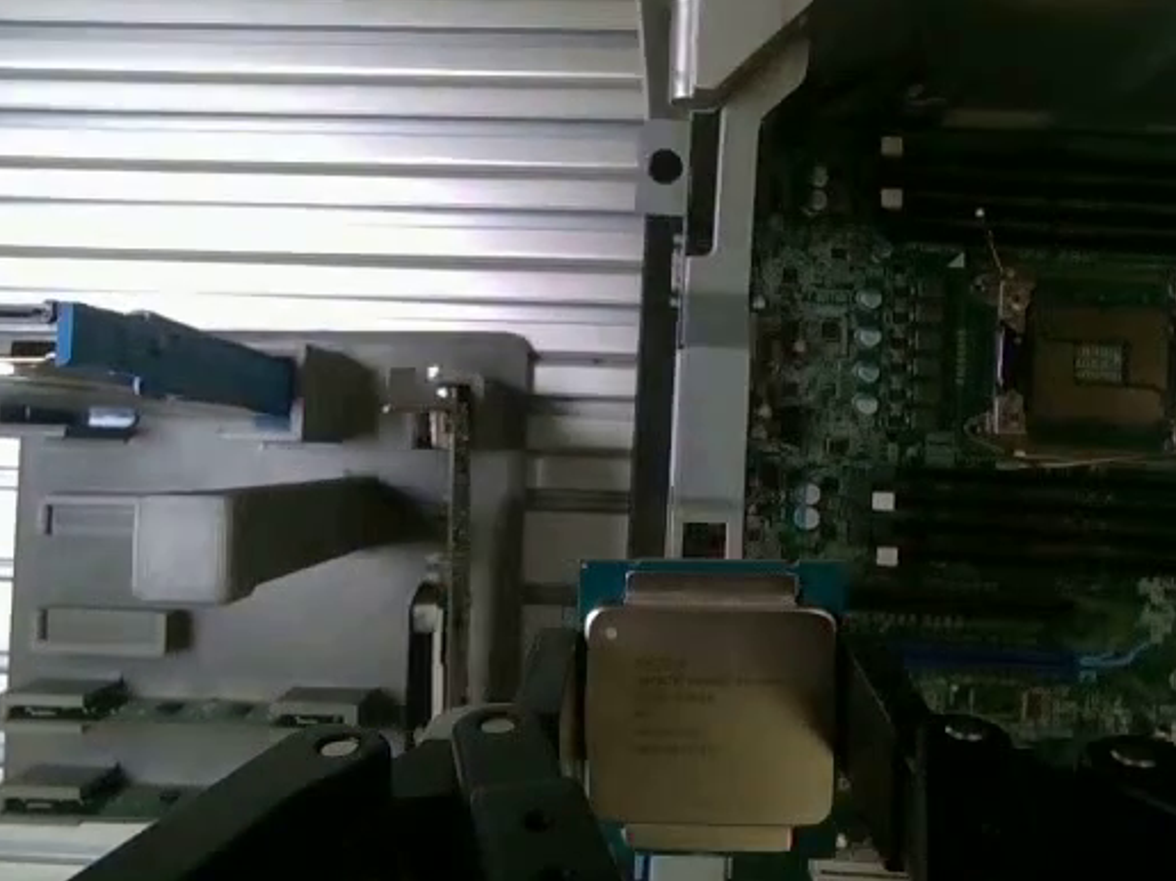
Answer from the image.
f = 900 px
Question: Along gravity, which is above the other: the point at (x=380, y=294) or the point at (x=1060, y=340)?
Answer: The point at (x=1060, y=340).

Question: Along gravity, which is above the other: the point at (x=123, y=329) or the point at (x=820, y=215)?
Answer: The point at (x=123, y=329).

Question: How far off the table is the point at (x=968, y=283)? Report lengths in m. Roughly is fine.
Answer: 0.02 m.

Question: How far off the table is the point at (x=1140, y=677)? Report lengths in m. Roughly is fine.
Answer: 0.02 m.

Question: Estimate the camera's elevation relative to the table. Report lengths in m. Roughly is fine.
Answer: 0.38 m.

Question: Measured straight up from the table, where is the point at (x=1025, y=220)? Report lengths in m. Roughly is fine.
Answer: 0.02 m.

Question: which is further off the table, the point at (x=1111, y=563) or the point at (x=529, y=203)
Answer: The point at (x=1111, y=563).

